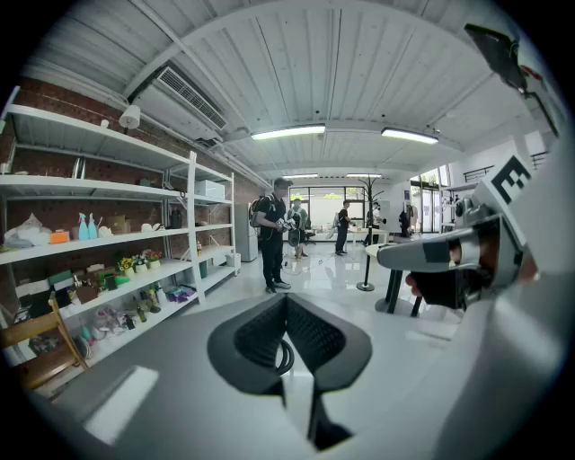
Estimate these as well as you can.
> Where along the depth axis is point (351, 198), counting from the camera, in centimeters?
~495.5 centimeters.
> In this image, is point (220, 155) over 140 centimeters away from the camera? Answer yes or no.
Yes.
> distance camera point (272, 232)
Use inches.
~65.0 inches.
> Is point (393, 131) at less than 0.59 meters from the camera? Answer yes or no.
No.
